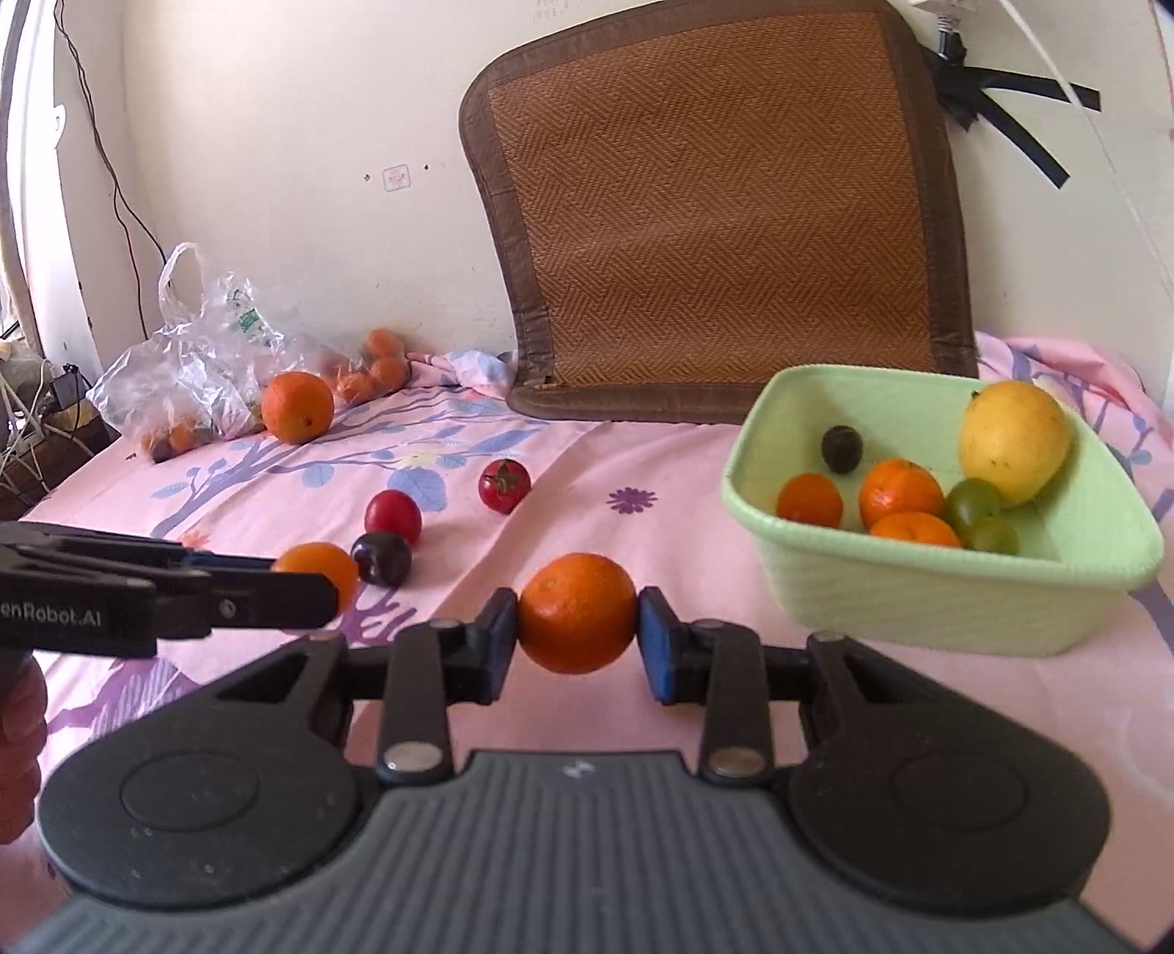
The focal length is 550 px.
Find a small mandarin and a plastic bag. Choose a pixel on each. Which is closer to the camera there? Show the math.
Small mandarin: pixel (577, 613), depth ≈ 13.1 cm
Plastic bag: pixel (191, 368), depth ≈ 49.3 cm
Compare the depths: 13.1 < 49.3
Closer: small mandarin
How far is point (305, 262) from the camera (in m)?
0.565
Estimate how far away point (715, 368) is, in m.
0.416
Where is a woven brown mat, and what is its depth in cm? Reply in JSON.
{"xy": [718, 213], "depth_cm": 37.2}
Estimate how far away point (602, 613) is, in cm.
13.2
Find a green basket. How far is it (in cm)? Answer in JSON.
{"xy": [916, 588], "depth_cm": 14.2}
